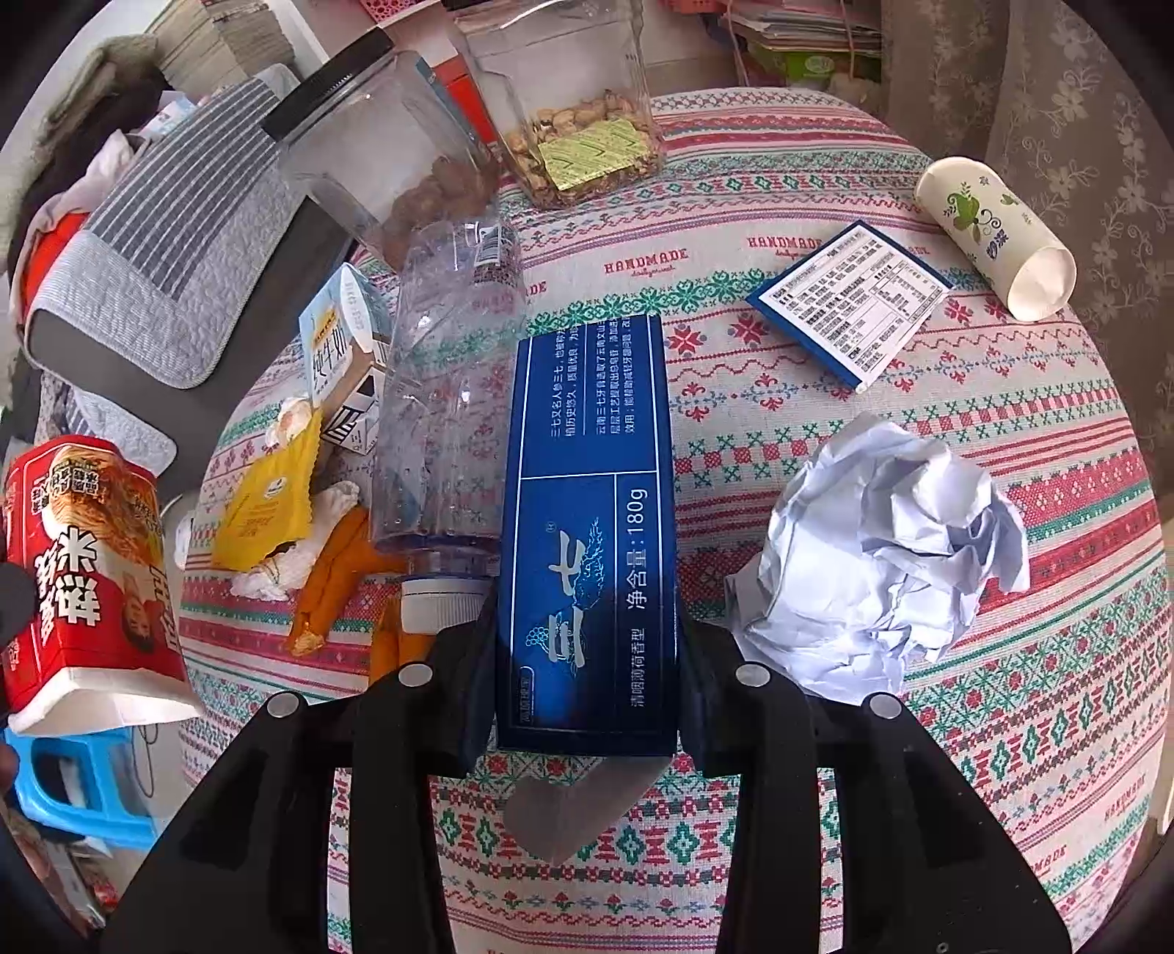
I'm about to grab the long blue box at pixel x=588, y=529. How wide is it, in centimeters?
4.2 cm
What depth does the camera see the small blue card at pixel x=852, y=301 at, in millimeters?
148 mm
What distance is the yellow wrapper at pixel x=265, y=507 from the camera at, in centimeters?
18.5 cm
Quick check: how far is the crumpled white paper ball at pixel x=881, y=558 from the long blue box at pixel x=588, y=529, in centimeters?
6.9 cm
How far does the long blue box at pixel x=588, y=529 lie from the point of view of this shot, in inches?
4.1 in
